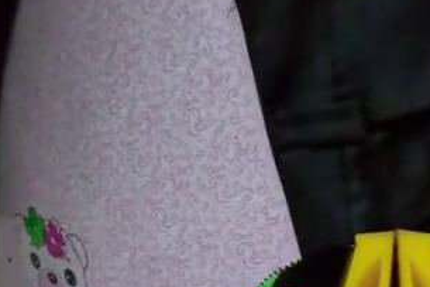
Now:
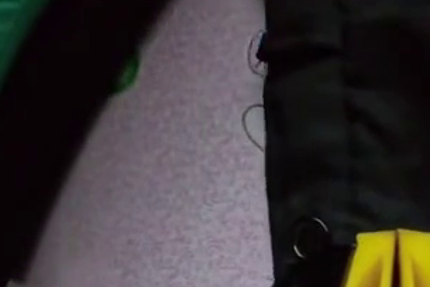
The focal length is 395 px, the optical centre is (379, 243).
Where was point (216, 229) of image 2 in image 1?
out of view
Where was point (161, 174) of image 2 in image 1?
out of view
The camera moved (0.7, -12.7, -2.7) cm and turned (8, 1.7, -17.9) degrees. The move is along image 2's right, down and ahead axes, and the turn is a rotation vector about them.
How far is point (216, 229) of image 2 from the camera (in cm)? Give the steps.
In image 1: out of view, so can't triangulate
Estimated depth ≈ 18.6 cm
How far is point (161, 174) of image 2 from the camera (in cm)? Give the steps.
In image 1: out of view, so can't triangulate
Estimated depth ≈ 19.1 cm
